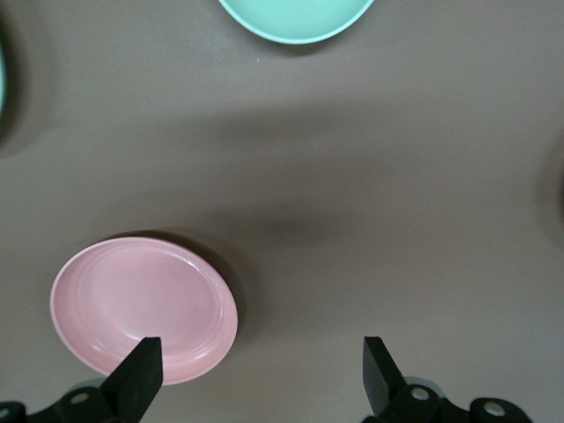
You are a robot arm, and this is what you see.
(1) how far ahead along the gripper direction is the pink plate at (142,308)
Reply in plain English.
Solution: Ignoring sideways offset, the pink plate at (142,308) is ahead of the fingertips along the tool axis by 0.225 m.
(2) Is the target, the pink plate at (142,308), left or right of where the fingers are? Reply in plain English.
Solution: To reach the pink plate at (142,308), the hand has to go left.
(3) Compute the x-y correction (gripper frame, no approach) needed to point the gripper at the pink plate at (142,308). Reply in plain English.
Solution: The in-plane displacement from the gripper axis to the pink plate at (142,308) amounts to 0.156 m to the left and 0.066 m down.
